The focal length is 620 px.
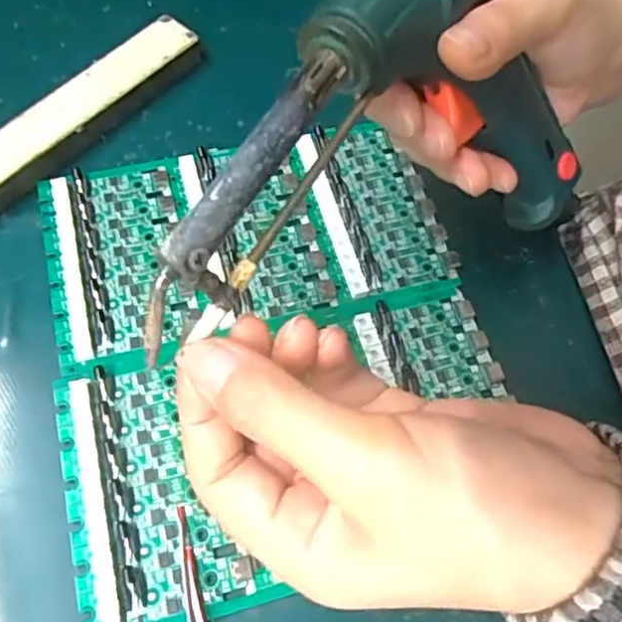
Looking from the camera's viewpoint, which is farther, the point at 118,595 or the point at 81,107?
the point at 81,107

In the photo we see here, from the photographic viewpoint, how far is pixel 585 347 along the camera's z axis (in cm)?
29.3

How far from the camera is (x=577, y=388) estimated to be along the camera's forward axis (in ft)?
0.907

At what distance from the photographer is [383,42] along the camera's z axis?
18.9cm

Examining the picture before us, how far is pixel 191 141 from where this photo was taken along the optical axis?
0.330 meters

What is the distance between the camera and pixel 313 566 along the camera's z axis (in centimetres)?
17.2

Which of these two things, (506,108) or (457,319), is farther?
(457,319)

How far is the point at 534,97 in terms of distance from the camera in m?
0.251

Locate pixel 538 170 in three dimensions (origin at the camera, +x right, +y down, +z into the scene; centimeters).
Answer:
(9.6, -6.0, 26.7)

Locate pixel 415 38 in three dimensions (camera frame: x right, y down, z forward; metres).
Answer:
(0.033, -0.087, 0.196)

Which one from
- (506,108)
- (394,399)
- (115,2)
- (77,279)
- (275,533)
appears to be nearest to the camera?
(275,533)

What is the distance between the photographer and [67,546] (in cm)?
23.6

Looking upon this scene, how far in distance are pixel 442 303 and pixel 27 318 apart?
19.2 cm

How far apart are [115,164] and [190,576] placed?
0.658 feet

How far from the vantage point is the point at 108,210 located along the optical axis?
30.1cm

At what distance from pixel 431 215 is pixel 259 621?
0.200m

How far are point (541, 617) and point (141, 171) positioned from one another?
25.9 cm

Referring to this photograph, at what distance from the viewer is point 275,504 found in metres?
0.180

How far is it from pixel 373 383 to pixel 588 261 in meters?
0.195

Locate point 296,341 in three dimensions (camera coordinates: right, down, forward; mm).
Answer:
(-5, 9, 186)

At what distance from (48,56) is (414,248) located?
237 millimetres

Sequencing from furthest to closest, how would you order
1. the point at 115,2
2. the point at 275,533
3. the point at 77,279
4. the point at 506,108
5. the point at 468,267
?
the point at 115,2 > the point at 468,267 > the point at 77,279 > the point at 506,108 > the point at 275,533

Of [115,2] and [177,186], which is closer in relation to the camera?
[177,186]
